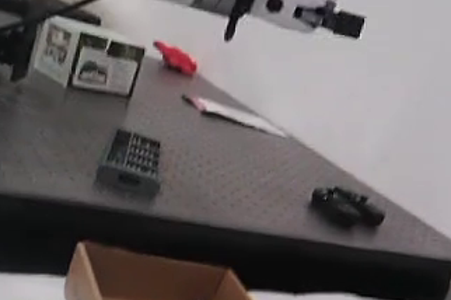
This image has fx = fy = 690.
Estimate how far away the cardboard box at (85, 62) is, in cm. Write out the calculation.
Real size ~ 10.3 cm
Opposite edges: (78, 87), (96, 26)
Size in pixels = sqrt((96 - 78)**2 + (87 - 26)**2) = 64 px
Distance from the camera = focal length * real size / size in pixels = 690 * 10.3 / 64 = 111.0 cm
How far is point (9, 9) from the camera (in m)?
0.99
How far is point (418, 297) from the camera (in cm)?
100.7
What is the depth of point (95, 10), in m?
2.21
